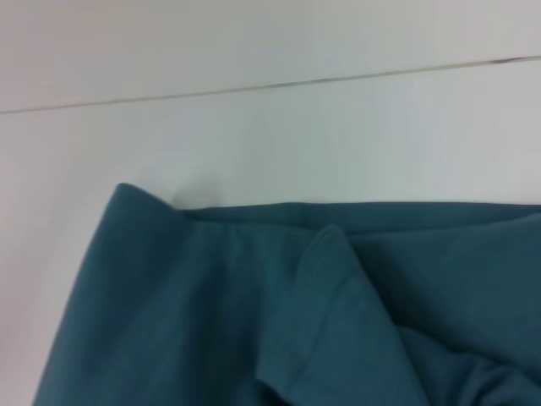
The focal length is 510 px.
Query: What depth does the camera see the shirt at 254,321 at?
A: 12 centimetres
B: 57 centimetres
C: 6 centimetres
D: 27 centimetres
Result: D
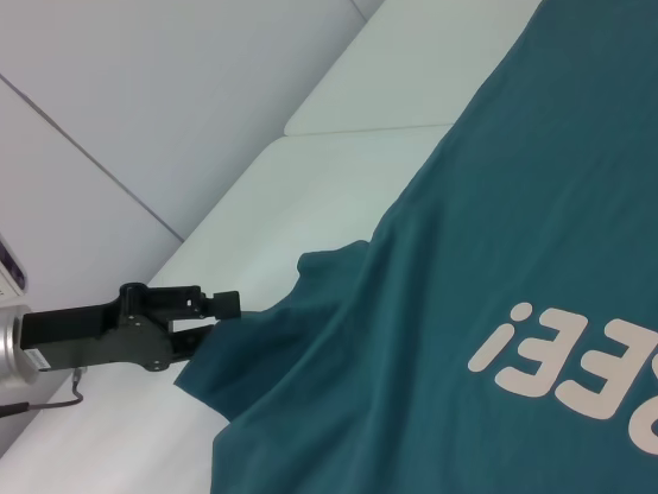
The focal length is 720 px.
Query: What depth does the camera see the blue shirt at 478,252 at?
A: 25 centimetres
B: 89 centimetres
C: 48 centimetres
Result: C
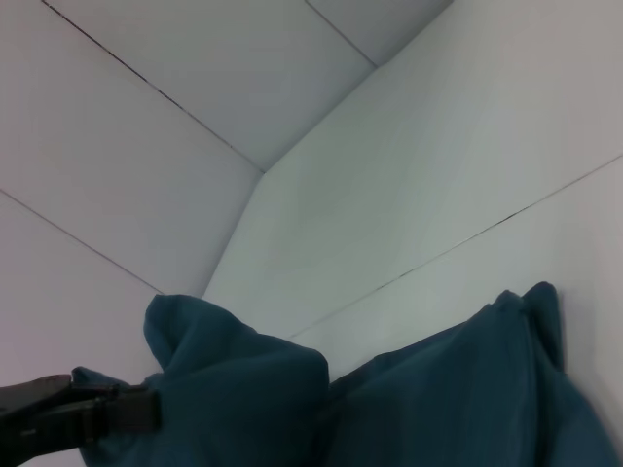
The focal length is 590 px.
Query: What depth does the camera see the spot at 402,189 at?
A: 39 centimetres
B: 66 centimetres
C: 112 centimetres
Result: B
